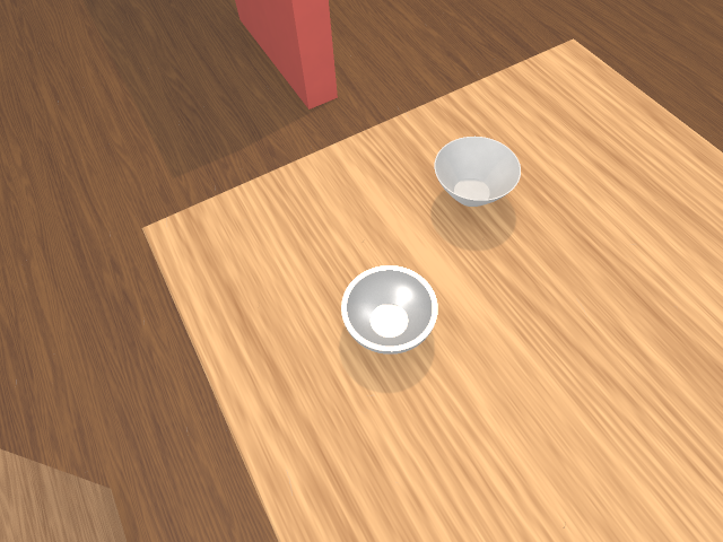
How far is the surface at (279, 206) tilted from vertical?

Approximately 90 deg

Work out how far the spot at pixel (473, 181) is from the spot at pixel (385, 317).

Approximately 194 mm

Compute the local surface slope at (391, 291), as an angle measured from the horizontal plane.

Approximately 39 deg

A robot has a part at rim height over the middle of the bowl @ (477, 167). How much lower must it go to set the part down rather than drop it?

Approximately 39 mm

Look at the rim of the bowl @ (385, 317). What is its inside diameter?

Approximately 76 mm

